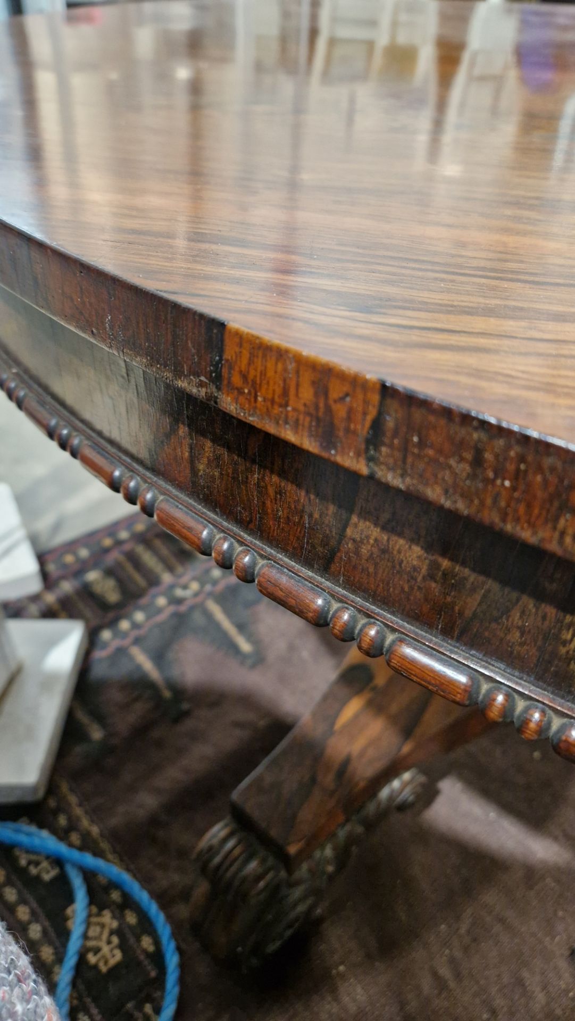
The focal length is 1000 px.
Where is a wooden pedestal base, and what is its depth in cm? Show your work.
Position in the image: (317, 806)
Edge pixels: (203, 942), (418, 687)
Apparent size = √((418 − 203)² + (942 − 687)²) = 334 px
True size ≈ 24.5 cm
Depth = focal length × true size ÷ apparent size = 1000 × 24.5 ÷ 334 = 73.4 cm
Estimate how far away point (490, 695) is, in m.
0.414
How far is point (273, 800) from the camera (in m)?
0.730
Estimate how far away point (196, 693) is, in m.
0.964
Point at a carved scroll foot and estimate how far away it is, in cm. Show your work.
Position in the image: (266, 887)
Edge pixels: (194, 930), (425, 781)
Apparent size = √((425 − 194)² + (930 − 781)²) = 275 px
True size ≈ 20.4 cm
Depth = focal length × true size ÷ apparent size = 1000 × 20.4 ÷ 275 = 74.2 cm
